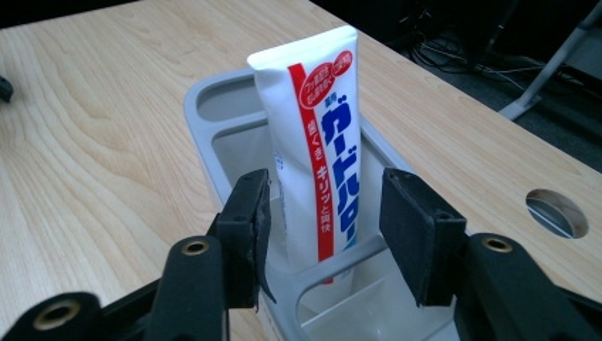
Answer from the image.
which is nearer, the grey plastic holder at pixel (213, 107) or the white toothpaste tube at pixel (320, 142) The white toothpaste tube
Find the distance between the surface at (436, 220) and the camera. 7.0 cm
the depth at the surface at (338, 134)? 12.5 cm
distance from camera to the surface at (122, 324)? 6.0 cm
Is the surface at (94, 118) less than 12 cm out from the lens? No
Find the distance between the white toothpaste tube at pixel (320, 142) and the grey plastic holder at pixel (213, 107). 6.7 cm
